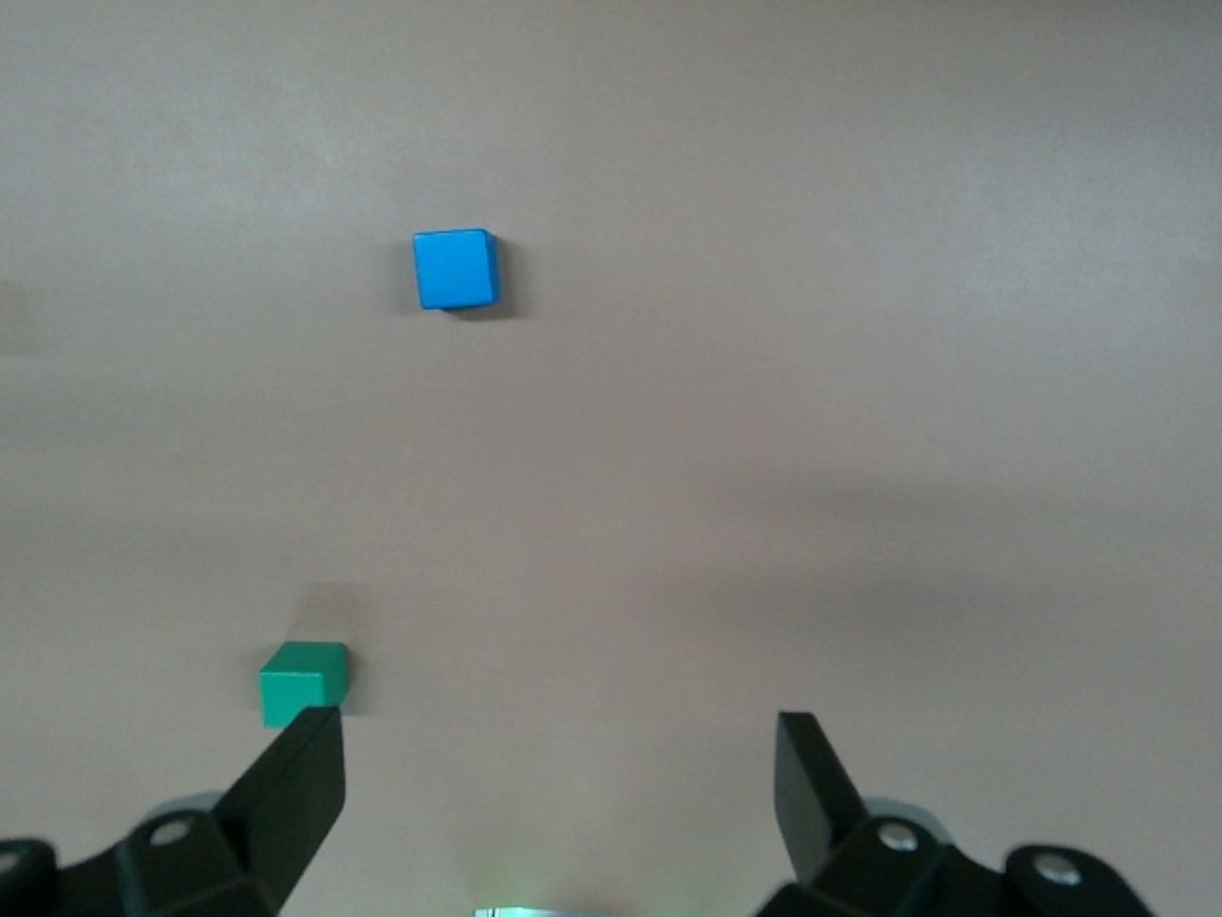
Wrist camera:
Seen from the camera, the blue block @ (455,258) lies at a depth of 48.6 centimetres.
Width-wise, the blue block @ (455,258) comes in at 5.4 centimetres.
